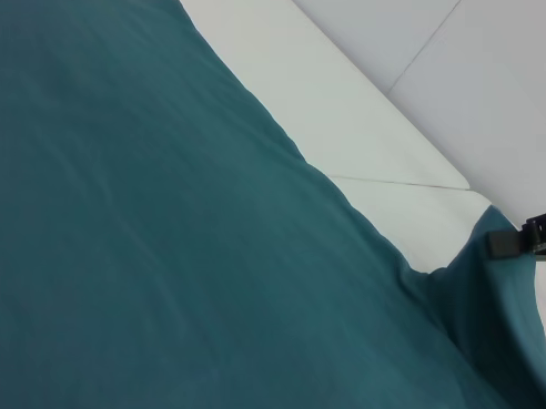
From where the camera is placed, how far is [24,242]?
33.3 cm

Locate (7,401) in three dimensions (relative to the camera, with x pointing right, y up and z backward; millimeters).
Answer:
(-103, -76, -264)

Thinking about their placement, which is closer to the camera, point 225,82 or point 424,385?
point 424,385

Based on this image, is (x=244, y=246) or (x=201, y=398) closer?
(x=201, y=398)

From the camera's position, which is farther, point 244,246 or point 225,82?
point 225,82

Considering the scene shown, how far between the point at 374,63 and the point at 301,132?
365mm

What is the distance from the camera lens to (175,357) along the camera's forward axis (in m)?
0.33

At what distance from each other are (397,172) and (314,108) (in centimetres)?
11.6

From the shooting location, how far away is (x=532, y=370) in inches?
18.98

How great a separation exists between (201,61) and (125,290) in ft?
1.15

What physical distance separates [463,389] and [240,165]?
0.750ft

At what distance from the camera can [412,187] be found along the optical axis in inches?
29.10

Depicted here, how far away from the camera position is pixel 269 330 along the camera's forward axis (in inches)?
15.47

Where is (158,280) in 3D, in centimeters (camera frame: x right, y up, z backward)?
(-6.3, -4.2, -36.9)

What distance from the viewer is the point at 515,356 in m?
0.49

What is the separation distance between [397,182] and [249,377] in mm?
412

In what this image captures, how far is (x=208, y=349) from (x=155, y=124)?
8.23 inches

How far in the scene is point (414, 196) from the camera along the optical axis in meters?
0.72

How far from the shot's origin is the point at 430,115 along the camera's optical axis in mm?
933

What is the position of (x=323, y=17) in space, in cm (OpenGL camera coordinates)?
(7.7, 28.8, -103.7)

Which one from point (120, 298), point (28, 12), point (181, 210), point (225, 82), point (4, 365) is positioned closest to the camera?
point (4, 365)

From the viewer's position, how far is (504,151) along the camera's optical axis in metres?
0.87

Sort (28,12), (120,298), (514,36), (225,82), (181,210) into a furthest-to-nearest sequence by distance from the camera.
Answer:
(514,36) > (225,82) > (28,12) > (181,210) > (120,298)
